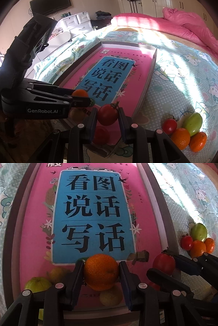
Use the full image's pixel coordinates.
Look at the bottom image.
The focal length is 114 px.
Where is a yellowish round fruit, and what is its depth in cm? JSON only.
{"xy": [56, 274], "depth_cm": 11.0}
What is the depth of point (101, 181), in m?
0.18
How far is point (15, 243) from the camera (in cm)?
11.9
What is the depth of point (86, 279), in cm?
10.6
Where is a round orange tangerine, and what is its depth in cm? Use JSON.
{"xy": [101, 271], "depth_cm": 10.3}
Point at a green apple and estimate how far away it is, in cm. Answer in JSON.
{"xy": [37, 284], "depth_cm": 9.1}
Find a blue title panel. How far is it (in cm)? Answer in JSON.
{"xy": [93, 217], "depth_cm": 15.7}
